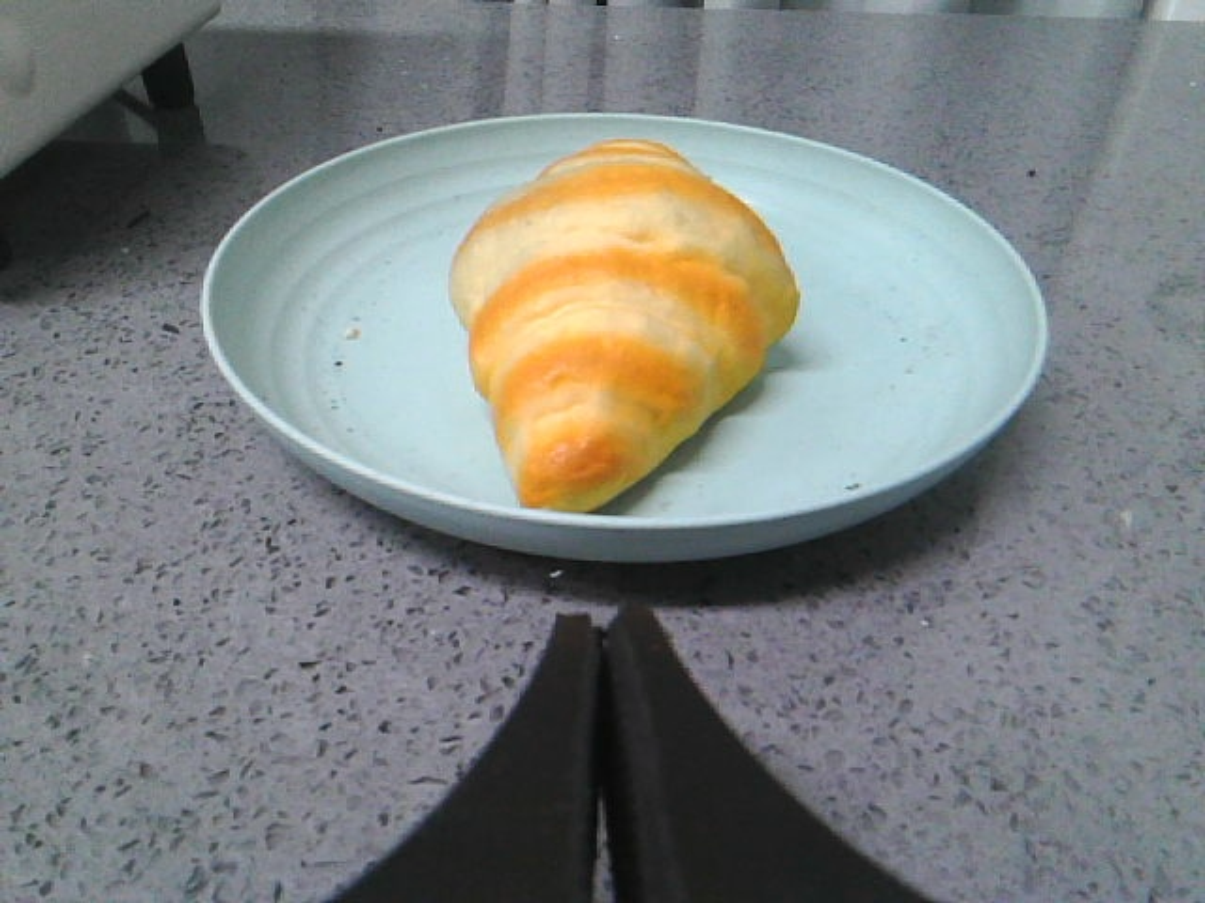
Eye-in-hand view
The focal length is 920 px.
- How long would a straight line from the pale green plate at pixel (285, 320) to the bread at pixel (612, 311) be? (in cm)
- Straight line: 9.7cm.
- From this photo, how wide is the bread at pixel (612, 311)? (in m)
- Somewhere near 0.076m.
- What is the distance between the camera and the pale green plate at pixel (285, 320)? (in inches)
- Its depth is about 9.5in.
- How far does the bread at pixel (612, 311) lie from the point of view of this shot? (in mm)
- The bread at pixel (612, 311) sits about 194mm away.
